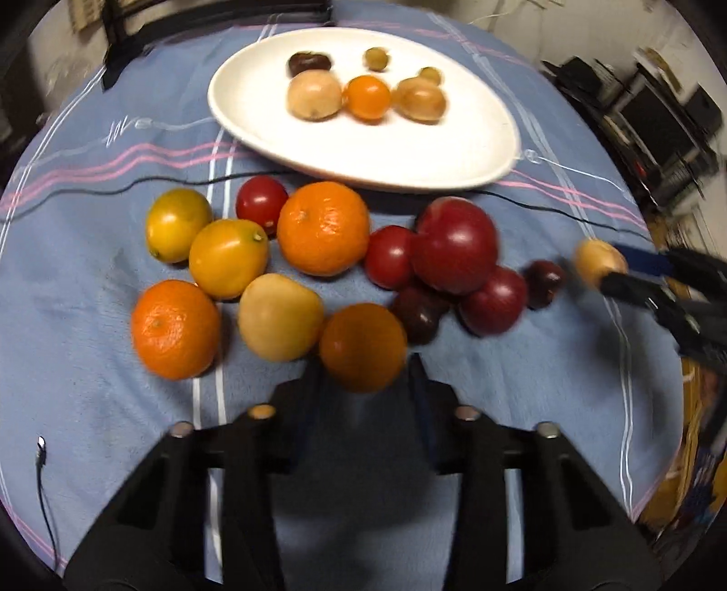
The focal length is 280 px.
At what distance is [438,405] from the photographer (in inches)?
3.32

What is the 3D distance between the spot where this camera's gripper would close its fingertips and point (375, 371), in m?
0.026

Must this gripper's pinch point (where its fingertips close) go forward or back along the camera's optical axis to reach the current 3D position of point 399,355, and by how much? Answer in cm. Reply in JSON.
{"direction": "back", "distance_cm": 1.9}

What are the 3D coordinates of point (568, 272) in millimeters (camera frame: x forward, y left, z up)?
(177, -162, 12)

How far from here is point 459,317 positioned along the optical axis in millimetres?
150

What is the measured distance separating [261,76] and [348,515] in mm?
317

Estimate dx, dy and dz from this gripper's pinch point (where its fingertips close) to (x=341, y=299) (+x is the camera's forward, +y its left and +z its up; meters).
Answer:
(0.013, 0.011, 0.029)

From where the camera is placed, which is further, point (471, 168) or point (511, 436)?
point (471, 168)

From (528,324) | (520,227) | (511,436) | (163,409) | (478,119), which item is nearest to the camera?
(511,436)

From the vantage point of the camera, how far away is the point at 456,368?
0.140 meters

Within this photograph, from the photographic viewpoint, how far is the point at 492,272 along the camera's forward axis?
127 millimetres

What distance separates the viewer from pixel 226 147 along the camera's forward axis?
16.1cm

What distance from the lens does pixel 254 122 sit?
160mm

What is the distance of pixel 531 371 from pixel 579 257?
3.08 inches

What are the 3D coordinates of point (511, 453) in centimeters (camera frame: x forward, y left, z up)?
(6.2, -4.3, -4.8)

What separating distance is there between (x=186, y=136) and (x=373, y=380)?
0.711 ft

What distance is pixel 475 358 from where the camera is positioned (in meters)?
0.143

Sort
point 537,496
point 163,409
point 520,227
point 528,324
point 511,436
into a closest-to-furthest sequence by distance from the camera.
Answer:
1. point 537,496
2. point 511,436
3. point 163,409
4. point 528,324
5. point 520,227

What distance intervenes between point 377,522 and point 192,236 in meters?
0.168

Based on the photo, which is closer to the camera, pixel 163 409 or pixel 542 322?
pixel 163 409

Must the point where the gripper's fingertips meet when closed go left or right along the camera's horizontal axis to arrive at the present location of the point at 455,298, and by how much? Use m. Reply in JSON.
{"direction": "right", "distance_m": 0.047}

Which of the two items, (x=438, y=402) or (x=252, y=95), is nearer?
(x=438, y=402)

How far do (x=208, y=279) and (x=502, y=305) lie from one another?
138mm

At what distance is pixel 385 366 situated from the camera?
4.19 inches

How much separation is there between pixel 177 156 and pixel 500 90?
1.174 feet

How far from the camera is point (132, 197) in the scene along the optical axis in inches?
5.33

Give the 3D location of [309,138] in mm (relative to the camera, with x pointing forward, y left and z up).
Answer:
(169, 37, 102)
